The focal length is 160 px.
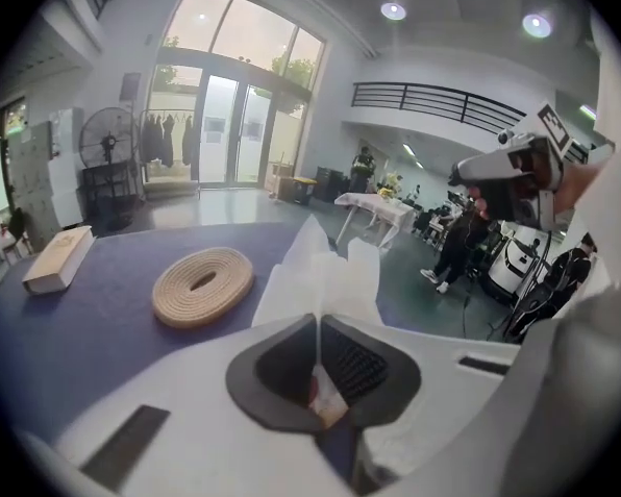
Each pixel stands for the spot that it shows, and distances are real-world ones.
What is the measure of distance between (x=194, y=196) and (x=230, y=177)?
97.5cm

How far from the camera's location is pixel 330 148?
4.13m

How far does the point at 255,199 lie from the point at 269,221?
3.225ft

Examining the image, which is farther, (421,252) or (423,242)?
(423,242)

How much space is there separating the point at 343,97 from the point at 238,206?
14.001 ft

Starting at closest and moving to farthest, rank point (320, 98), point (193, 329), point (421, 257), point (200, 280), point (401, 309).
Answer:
point (193, 329)
point (200, 280)
point (401, 309)
point (421, 257)
point (320, 98)

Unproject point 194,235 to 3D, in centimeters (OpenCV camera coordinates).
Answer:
(-34.9, -3.4, 41.2)

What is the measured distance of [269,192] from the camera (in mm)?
3608

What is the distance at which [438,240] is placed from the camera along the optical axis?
312.3 centimetres

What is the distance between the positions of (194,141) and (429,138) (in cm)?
527.5

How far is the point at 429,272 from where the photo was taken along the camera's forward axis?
1894 millimetres

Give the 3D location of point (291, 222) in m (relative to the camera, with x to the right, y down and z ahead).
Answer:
(-0.314, -0.422, 2.505)

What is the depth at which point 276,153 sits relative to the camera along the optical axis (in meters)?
3.50

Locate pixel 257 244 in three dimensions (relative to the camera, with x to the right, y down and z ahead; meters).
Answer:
(-0.158, -0.012, 0.460)

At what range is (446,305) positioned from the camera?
58.66 inches

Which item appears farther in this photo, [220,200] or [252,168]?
[252,168]

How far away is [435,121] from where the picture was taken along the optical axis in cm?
229.5

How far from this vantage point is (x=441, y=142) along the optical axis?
2681 mm

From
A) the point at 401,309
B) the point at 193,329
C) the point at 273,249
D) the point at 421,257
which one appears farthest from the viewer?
the point at 421,257

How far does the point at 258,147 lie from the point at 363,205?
3096mm

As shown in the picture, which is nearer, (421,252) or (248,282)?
(248,282)

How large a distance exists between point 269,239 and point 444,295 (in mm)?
2330

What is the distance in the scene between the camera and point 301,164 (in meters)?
3.84
